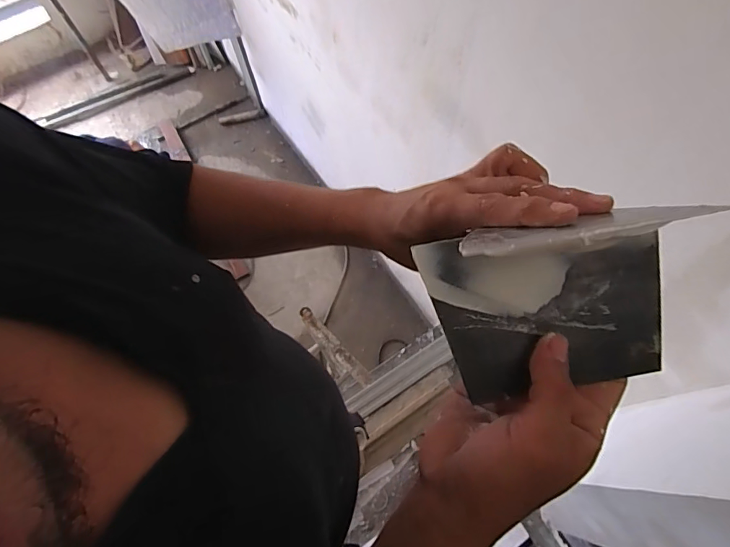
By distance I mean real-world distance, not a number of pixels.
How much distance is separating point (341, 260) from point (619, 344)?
255.4cm

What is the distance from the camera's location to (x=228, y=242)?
406 mm

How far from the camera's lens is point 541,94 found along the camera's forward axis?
119.3 cm

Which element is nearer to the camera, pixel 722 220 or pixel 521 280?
pixel 521 280

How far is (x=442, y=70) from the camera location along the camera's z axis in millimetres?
1310

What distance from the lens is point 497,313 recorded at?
0.847 ft

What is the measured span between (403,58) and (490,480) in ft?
4.652

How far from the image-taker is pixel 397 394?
145.2 centimetres

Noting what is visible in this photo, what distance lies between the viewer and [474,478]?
24.3 centimetres

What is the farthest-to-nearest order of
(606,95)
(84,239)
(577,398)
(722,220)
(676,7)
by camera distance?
1. (606,95)
2. (676,7)
3. (722,220)
4. (84,239)
5. (577,398)

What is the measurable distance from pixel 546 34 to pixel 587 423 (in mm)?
1149

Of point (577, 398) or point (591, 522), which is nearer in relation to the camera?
point (577, 398)

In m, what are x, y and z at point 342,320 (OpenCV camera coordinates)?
(-0.135, 0.284, 2.685)

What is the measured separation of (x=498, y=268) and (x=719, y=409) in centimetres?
85.3

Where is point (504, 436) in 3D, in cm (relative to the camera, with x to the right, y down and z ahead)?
(7.4, 8.7, 23.7)

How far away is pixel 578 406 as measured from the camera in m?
0.250

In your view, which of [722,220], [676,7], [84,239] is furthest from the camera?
[676,7]

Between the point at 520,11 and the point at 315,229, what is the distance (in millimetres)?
1037

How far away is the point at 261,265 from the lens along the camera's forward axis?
2.861m

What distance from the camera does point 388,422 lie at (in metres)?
1.401

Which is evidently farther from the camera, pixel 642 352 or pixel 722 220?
pixel 722 220

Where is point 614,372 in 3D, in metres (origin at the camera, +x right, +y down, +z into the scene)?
(0.147, 0.059, 0.262)

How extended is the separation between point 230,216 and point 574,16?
3.505ft
